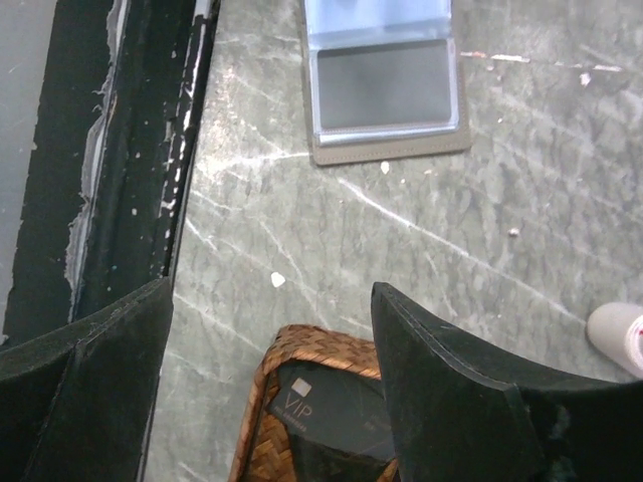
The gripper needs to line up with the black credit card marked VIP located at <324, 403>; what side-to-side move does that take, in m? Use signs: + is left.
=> -0.032
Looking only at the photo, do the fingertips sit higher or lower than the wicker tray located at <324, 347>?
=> higher
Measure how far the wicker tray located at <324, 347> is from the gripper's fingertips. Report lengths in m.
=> 0.105
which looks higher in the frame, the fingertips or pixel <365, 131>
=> pixel <365, 131>
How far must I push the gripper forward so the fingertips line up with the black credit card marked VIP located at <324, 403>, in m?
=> 0.022
